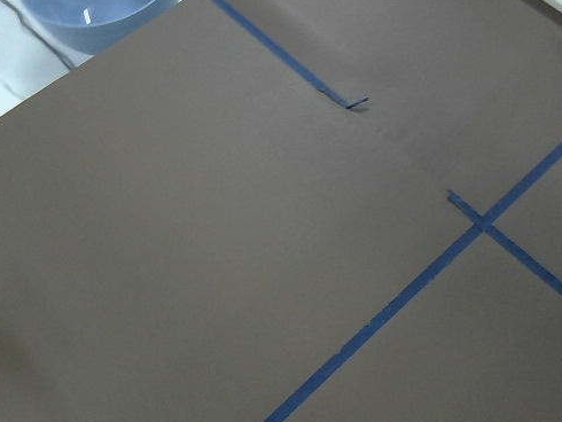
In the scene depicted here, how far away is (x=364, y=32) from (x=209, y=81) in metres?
0.166

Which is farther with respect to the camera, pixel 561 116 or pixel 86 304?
pixel 561 116

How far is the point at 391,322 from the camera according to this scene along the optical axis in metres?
0.414

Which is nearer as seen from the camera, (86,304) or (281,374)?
(281,374)

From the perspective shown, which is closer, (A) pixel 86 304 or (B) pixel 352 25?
(A) pixel 86 304

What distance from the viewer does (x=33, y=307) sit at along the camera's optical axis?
1.424ft

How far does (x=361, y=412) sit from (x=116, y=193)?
280 mm

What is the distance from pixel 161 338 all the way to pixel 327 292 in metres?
0.137

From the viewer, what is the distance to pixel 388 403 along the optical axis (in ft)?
1.270

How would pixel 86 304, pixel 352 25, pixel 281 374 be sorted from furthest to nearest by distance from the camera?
pixel 352 25
pixel 86 304
pixel 281 374

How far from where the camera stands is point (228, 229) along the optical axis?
45.8 cm

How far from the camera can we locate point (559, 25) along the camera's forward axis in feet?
1.799

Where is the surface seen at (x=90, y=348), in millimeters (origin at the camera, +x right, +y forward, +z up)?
(-150, 417, -108)

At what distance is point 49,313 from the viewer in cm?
43.1

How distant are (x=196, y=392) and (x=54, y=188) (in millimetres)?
229

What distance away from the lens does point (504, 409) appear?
0.381m

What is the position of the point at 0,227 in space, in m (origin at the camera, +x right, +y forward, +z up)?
(-0.247, 0.469, -0.015)

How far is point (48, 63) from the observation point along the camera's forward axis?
2.019ft

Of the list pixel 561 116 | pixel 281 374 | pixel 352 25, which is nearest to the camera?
pixel 281 374

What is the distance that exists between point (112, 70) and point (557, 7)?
0.463 metres

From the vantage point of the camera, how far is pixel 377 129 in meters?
0.497

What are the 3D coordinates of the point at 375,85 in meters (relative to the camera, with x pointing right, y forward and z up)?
(0.091, 0.521, 0.121)

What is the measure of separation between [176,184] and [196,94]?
10.1 cm
